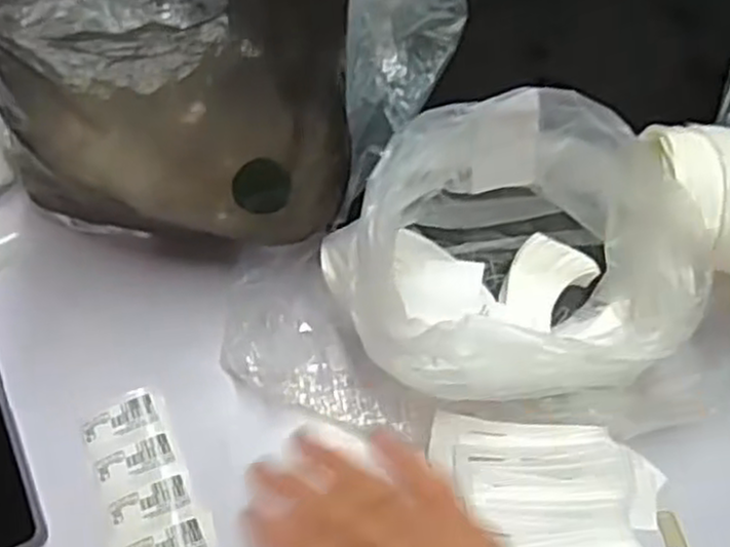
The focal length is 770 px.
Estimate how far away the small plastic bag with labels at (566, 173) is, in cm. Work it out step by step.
Endpoints: (321, 252), (705, 252)
True size: about 18.5 cm
Apparent size = 705 - 321 = 384 px
Distance from the camera = focal length * true size / apparent size = 770 * 18.5 / 384 = 37.1 cm
